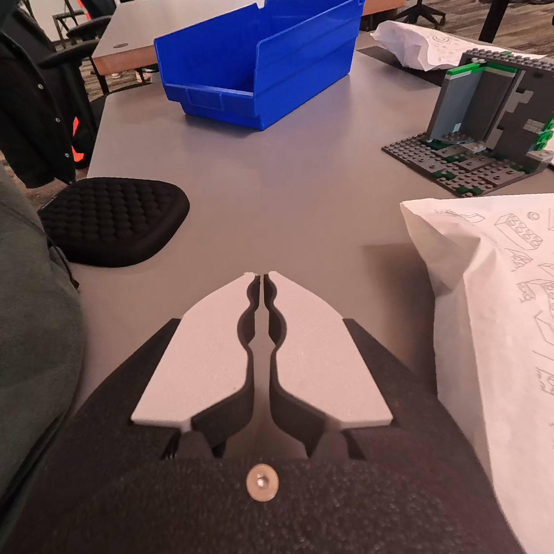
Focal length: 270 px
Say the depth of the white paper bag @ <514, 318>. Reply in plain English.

Looks like 12.9 centimeters.

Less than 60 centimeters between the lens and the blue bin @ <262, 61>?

Yes.

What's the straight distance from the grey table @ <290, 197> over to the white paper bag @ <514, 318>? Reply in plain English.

Around 22.6 centimeters, point to point.

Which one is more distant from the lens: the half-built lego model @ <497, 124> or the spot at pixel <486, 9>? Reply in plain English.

Looks like the spot at pixel <486, 9>.

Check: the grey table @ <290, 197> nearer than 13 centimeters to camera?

No.

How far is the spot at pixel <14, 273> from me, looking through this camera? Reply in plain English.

It's about 16.3 centimeters away.

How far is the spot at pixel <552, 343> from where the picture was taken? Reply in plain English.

12.3 centimeters or so.

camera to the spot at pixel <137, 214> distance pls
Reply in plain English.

About 27.6 centimeters.

